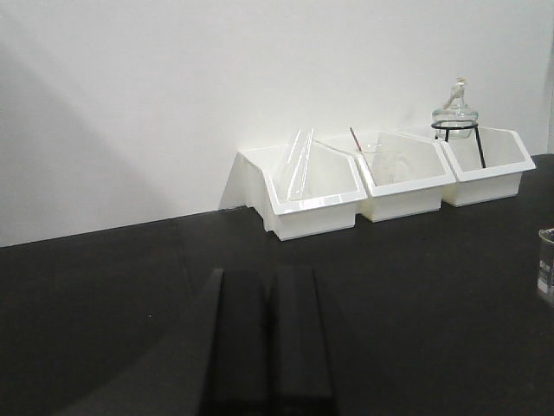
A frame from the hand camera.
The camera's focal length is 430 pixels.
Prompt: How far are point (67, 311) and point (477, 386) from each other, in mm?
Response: 441 mm.

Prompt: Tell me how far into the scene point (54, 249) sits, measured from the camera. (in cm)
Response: 70.8 cm.

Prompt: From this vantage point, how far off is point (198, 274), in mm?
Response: 578 mm.

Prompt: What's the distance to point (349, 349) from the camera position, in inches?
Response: 3.3 in.

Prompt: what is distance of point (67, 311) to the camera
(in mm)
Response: 515 mm.

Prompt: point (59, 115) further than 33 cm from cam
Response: Yep.

